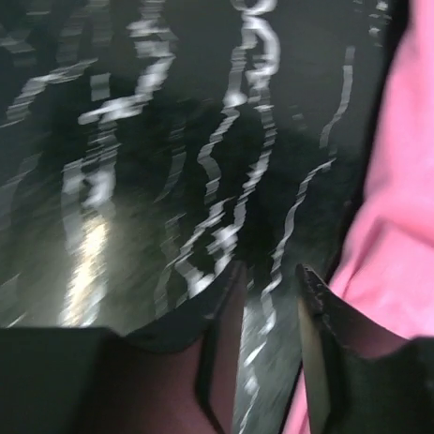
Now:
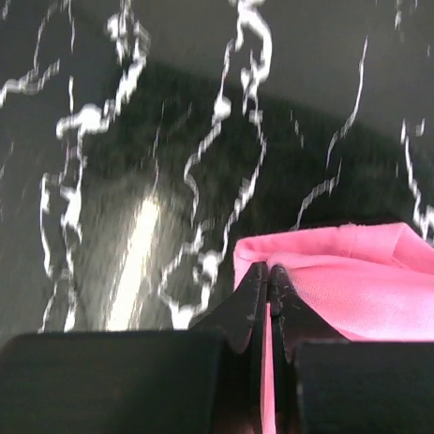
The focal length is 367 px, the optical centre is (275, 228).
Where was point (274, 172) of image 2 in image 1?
[279, 154]
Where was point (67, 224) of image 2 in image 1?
[96, 205]
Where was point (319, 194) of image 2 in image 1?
[316, 172]
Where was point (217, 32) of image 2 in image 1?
[228, 37]
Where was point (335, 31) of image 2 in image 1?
[323, 38]
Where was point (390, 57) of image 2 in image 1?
[367, 60]
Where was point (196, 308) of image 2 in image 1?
[215, 276]
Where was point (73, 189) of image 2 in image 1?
[101, 173]
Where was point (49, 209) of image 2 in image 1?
[78, 192]
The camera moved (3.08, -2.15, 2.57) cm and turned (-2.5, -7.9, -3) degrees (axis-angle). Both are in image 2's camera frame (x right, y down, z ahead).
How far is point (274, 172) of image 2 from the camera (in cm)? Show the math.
Match in image 1: (279, 154)
Lens distortion: small
Without the rotation = (279, 154) rotated by (2.5, 7.9, 3) degrees = (335, 138)
Disparity in x = 335 - 274 = 61 px
Pixels from centre = 335 - 275 = 60 px
Depth = (focal length * move right - pixels from centre * move ahead) / disparity = (367 * 3.08 - 60 * 2.57) / 61 = (1130.36 - 154.2) / 61 = 976.16 / 61 = 16.0 cm
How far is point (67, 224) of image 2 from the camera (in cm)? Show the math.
Match in image 1: (96, 205)
Lens distortion: small
Without the rotation = (96, 205) rotated by (2.5, 7.9, 3) degrees = (156, 183)
Disparity in x = 156 - 67 = 89 px
Pixels from centre = 156 - 275 = -119 px
Depth = (focal length * move right - pixels from centre * move ahead) / disparity = (367 * 3.08 - (-119) * 2.57) / 89 = (1130.36 - (-305.83)) / 89 = 1436.19 / 89 = 16.1 cm
